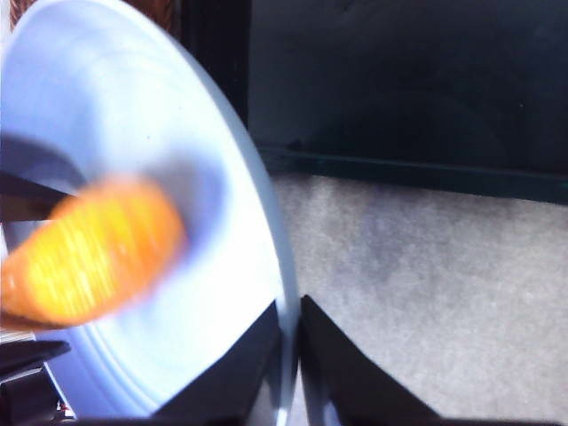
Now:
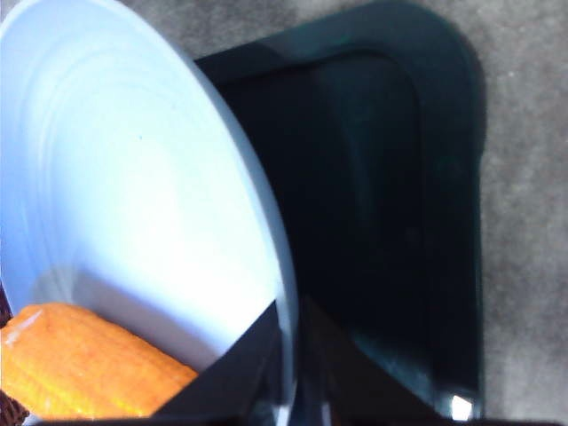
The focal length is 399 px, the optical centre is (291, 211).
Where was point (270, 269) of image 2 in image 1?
moved
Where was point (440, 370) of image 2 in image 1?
out of view
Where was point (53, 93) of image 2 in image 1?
out of view
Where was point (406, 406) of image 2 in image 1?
on the gripper
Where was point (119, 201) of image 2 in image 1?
out of view
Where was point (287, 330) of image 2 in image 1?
moved
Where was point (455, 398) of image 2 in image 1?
out of view
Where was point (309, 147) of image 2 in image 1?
out of view
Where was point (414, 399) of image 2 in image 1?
on the gripper
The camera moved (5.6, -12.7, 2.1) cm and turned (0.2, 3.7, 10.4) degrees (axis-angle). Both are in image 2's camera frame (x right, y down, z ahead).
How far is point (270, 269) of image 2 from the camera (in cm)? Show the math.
Match in image 1: it moved, so can't triangulate
Estimated depth ≈ 10.0 cm
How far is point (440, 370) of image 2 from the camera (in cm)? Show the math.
Match in image 1: out of view, so can't triangulate
Estimated depth ≈ 10.9 cm
